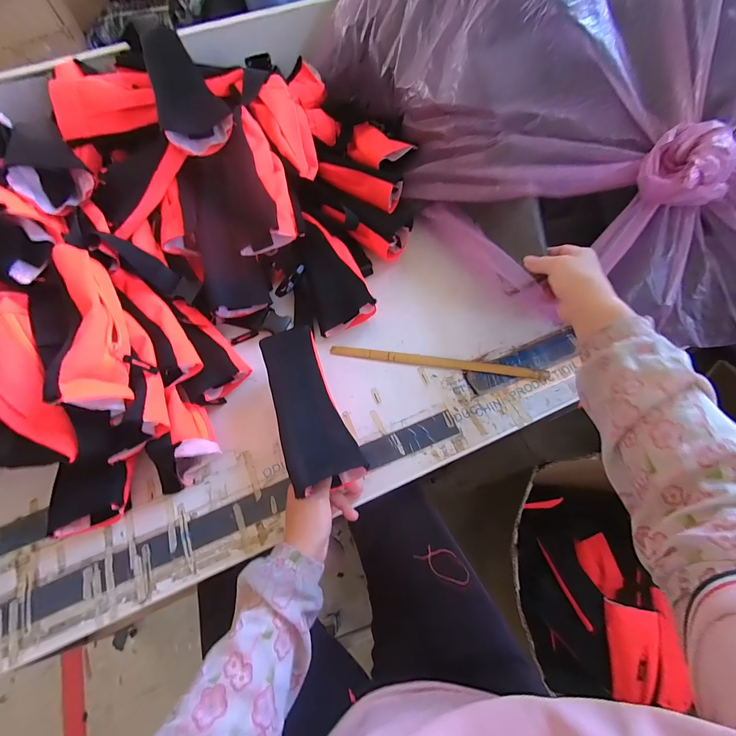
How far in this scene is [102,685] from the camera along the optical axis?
3.160 feet

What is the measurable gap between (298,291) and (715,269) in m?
0.60

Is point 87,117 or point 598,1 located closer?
point 598,1

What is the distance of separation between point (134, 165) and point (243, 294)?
0.959ft

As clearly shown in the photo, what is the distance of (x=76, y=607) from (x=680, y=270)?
0.89 metres

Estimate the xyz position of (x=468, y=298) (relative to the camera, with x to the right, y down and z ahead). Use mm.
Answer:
(160, -110, 542)

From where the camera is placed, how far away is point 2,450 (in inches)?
15.29

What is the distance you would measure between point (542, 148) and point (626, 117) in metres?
0.11

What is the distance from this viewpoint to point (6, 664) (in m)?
0.40

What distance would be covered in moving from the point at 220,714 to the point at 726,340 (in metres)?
0.75

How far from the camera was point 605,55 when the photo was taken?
1.446 feet

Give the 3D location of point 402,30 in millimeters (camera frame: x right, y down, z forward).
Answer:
(61, -588, 595)

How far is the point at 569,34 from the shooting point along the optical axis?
1.485ft

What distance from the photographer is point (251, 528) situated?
454 millimetres

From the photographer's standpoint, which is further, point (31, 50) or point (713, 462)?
point (31, 50)

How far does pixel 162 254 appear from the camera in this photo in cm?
54.4

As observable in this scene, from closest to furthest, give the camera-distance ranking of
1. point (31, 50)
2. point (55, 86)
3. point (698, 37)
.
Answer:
1. point (698, 37)
2. point (55, 86)
3. point (31, 50)

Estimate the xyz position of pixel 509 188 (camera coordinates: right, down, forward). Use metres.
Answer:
(0.212, -0.269, 0.511)

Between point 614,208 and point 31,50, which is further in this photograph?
point 31,50

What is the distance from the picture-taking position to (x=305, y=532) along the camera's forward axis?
386 mm

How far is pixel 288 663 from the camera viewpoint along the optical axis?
1.078 feet

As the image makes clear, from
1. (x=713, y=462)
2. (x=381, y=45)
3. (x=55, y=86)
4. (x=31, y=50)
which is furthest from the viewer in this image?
(x=31, y=50)

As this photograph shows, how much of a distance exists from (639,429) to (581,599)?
2.743 ft
